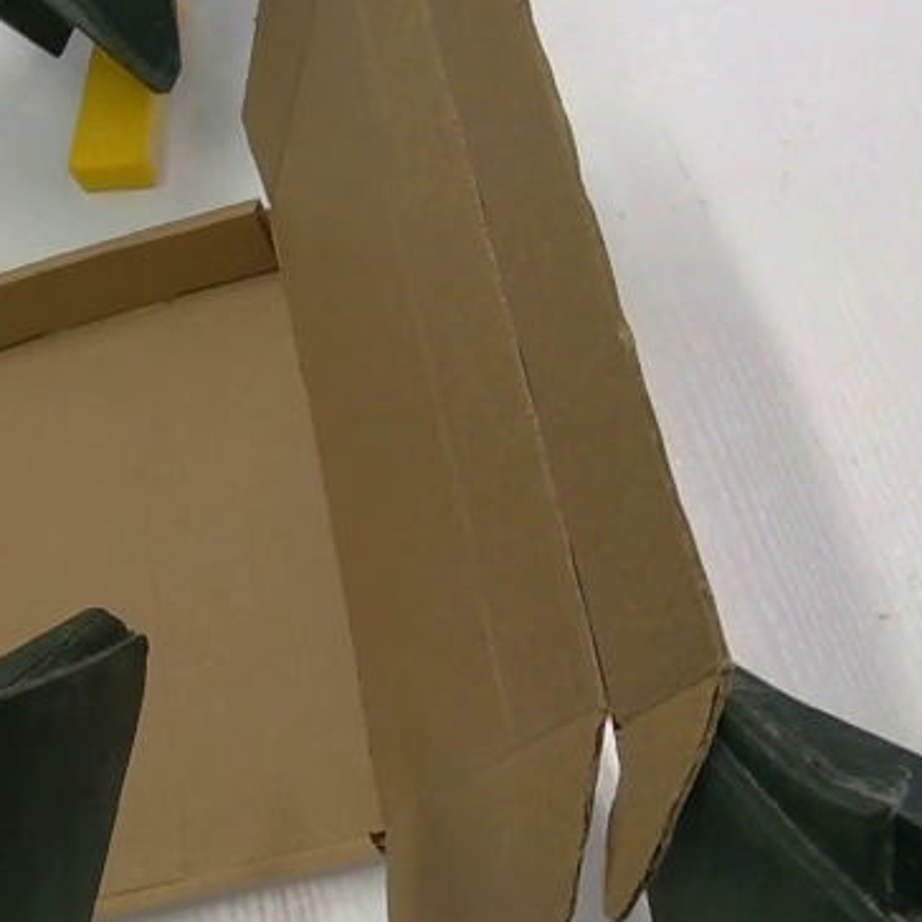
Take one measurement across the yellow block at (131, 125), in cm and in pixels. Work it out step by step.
Real size ~ 3.2 cm
Edge pixels: (79, 117), (163, 131)
Size in the image = sqrt((163 - 79)**2 + (131 - 117)**2) = 85 px
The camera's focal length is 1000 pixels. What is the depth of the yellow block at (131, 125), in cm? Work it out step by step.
Depth = focal length * real size / size in the image = 1000 * 3.2 / 85 = 37.6 cm
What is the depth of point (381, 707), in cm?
25.7
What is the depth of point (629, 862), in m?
0.116
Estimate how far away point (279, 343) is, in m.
0.333
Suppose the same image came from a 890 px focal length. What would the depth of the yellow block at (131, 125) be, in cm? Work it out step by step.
Depth = focal length * real size / size in the image = 890 * 3.2 / 85 = 33.5 cm
